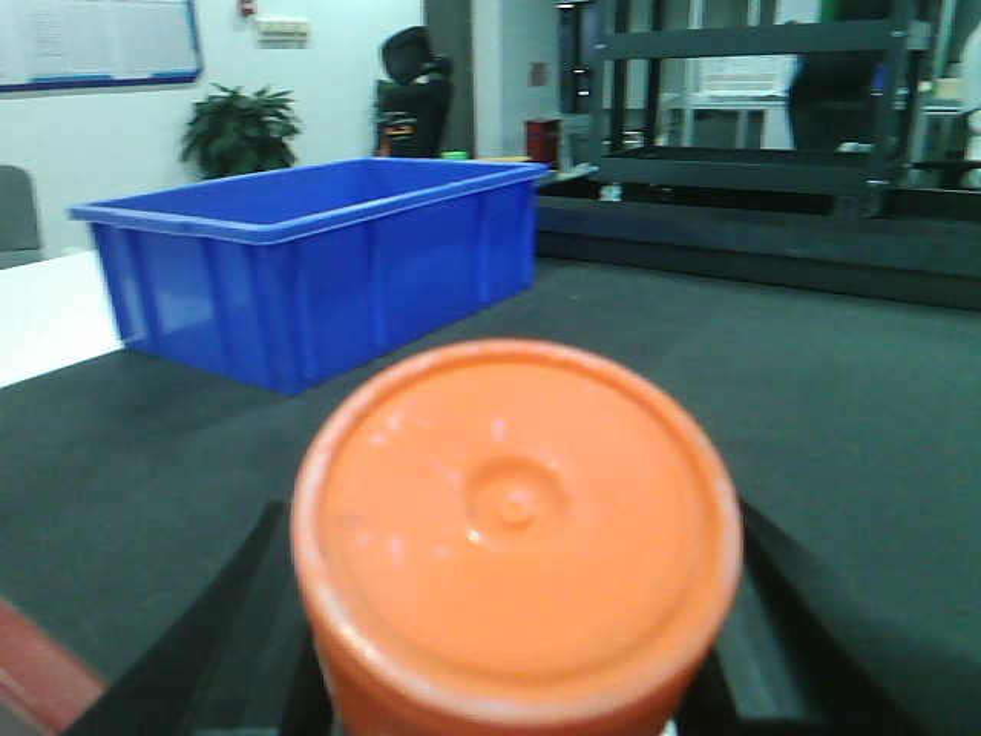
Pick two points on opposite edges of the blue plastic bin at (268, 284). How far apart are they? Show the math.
Actual size ≈ 51.3 cm
Edges: (114, 309), (532, 242)
Size in pixels = √((532 - 114)² + (309 - 242)²) = 423 px
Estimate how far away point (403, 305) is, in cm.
82.9
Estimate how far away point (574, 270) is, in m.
1.238
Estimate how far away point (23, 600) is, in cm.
47.3
